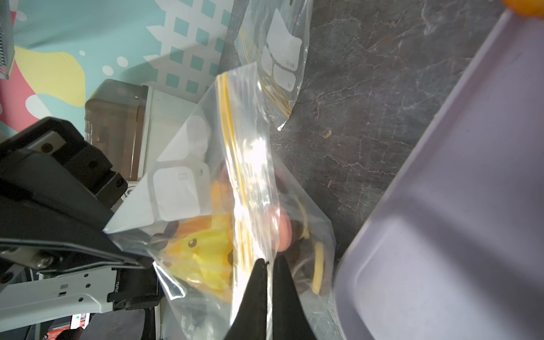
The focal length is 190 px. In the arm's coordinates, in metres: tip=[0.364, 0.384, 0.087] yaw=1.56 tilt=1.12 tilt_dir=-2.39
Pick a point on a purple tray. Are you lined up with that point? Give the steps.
Purple tray: at (441, 274)
Going straight down, the gripper lands at: (344, 258)
Error right in the image ≈ 0.048 m
Error up in the image ≈ 0.000 m
Image right, in the arm's axes = (cos(yaw), sin(yaw)) = (cos(1.56), sin(1.56)) = (0.011, 1.000)
Image up, in the arm's axes = (-sin(yaw), cos(yaw)) = (-1.000, 0.011)
Move = error right · image right + error up · image up = 0.048 · (0.011, 1.000) + 0.000 · (-1.000, 0.011) = (0.001, 0.048) m
Goal = tip + move = (0.364, 0.384) + (0.001, 0.048) = (0.365, 0.432) m
Distance to move = √(0.001² + 0.048²) = 0.048 m
Lined up (within 0.02 m)? 0.048 ≥ 0.02, so no
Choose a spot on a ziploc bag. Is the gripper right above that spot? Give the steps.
Ziploc bag: at (272, 39)
Going straight down, the gripper lands at: (344, 258)
Error right in the image ≈ -0.038 m
Error up in the image ≈ 0.182 m
Image right, in the arm's axes = (cos(yaw), sin(yaw)) = (cos(1.56), sin(1.56)) = (0.011, 1.000)
Image up, in the arm's axes = (-sin(yaw), cos(yaw)) = (-1.000, 0.011)
Move = error right · image right + error up · image up = -0.038 · (0.011, 1.000) + 0.182 · (-1.000, 0.011) = (-0.182, -0.036) m
Goal = tip + move = (0.364, 0.384) + (-0.182, -0.036) = (0.182, 0.348) m
Distance to move = √((-0.182)² + (-0.036)²) = 0.186 m
Lined up (within 0.02 m)? 0.186 ≥ 0.02, so no
